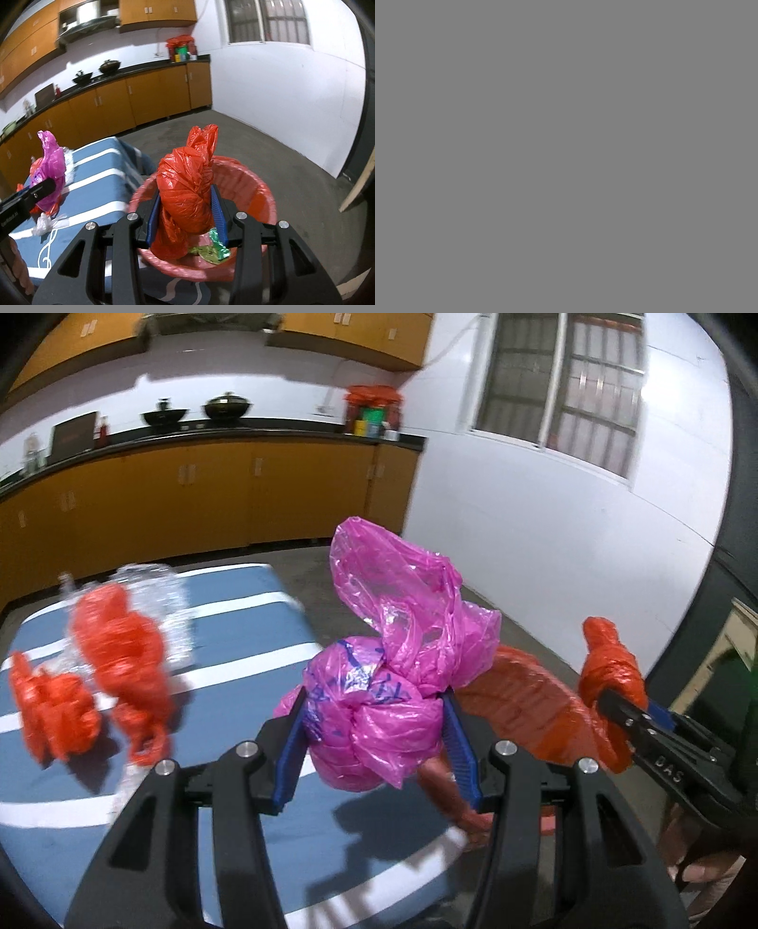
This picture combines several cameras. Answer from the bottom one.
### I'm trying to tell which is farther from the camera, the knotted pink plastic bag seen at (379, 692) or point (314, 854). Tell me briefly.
That's point (314, 854).

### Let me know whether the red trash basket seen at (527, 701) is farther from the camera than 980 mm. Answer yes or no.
No.

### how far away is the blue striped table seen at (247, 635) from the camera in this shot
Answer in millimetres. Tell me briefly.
It's 341 mm away.

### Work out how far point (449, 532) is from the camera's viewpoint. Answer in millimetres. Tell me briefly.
It's 1799 mm away.

